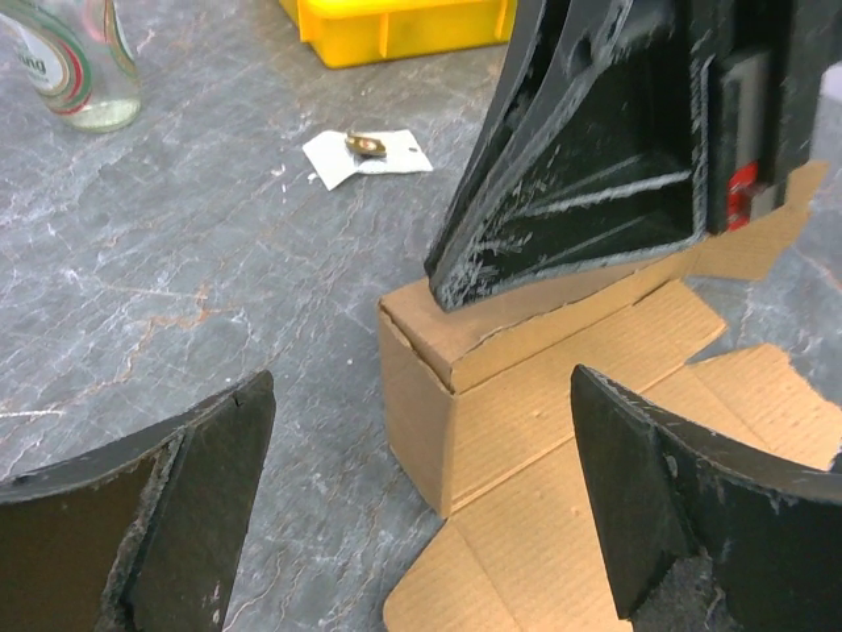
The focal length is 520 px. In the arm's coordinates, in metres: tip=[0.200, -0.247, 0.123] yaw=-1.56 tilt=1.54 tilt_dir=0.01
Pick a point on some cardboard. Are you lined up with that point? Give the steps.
Cardboard: at (583, 321)
Where the gripper would land if lowered vertically: (400, 511)
Gap right in the image ≈ 0.106 m
Gap up in the image ≈ 0.113 m
Image right, in the arm's axes = (cos(yaw), sin(yaw)) = (cos(-1.56), sin(-1.56)) = (0.011, -1.000)
Image up, in the arm's axes = (-sin(yaw), cos(yaw)) = (1.000, 0.011)
Move = gap right × image right + gap up × image up = 0.106 × (0.011, -1.000) + 0.113 × (1.000, 0.011) = (0.114, -0.105) m
Goal = tip + move = (0.200, -0.247) + (0.114, -0.105) = (0.314, -0.352) m
Distance to move = √(0.114² + (-0.105)²) = 0.155 m
Lined up (within 0.02 m)? 0.155 ≥ 0.02, so no
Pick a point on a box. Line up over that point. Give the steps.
Box: at (349, 32)
Where the gripper would land if lowered vertically: (400, 511)
Gap right in the image ≈ -0.056 m
Gap up in the image ≈ 0.374 m
Image right, in the arm's axes = (cos(yaw), sin(yaw)) = (cos(-1.56), sin(-1.56)) = (0.011, -1.000)
Image up, in the arm's axes = (-sin(yaw), cos(yaw)) = (1.000, 0.011)
Move = gap right × image right + gap up × image up = -0.056 × (0.011, -1.000) + 0.374 × (1.000, 0.011) = (0.373, 0.060) m
Goal = tip + move = (0.200, -0.247) + (0.373, 0.060) = (0.573, -0.187) m
Distance to move = √(0.373² + 0.060²) = 0.378 m
Lined up already (within 0.02 m)? 0.378 ≥ 0.02, so no
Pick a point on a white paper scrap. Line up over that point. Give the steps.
White paper scrap: at (334, 161)
Where the gripper would land if lowered vertically: (400, 511)
Gap right in the image ≈ -0.054 m
Gap up in the image ≈ 0.239 m
Image right, in the arm's axes = (cos(yaw), sin(yaw)) = (cos(-1.56), sin(-1.56)) = (0.011, -1.000)
Image up, in the arm's axes = (-sin(yaw), cos(yaw)) = (1.000, 0.011)
Move = gap right × image right + gap up × image up = -0.054 × (0.011, -1.000) + 0.239 × (1.000, 0.011) = (0.238, 0.057) m
Goal = tip + move = (0.200, -0.247) + (0.238, 0.057) = (0.438, -0.190) m
Distance to move = √(0.238² + 0.057²) = 0.245 m
Lined up already (within 0.02 m)? 0.245 ≥ 0.02, so no
